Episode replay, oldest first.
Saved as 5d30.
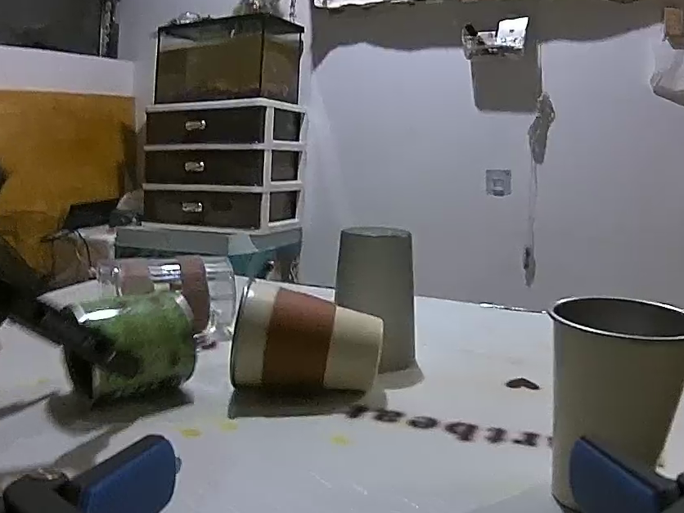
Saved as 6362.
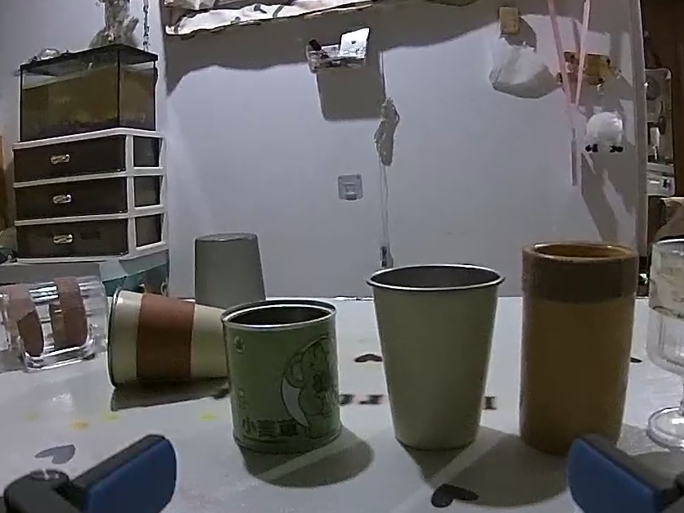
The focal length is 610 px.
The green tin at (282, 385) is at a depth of 35.9 cm.
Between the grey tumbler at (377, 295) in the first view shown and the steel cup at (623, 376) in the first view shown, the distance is 26.7 cm.
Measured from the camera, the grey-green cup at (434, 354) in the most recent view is 34.8 cm away.
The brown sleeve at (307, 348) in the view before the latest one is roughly 4.6 cm across.
